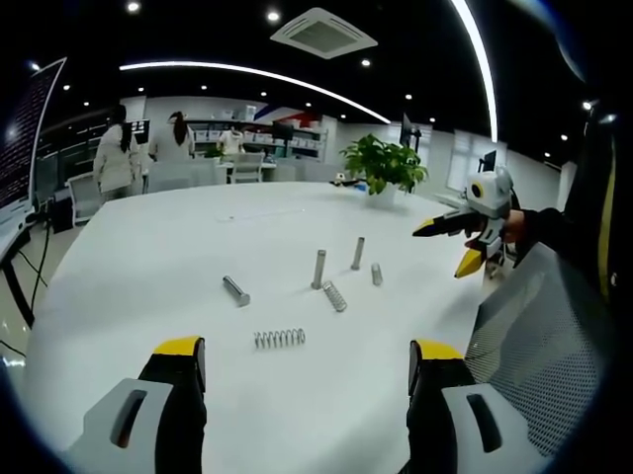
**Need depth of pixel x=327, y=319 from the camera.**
about 245 mm

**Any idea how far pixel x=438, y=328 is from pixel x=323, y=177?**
about 2045 mm

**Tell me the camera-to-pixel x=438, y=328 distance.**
about 237 mm

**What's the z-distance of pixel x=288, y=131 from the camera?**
about 4027 mm

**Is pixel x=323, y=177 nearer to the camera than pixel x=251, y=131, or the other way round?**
pixel x=323, y=177

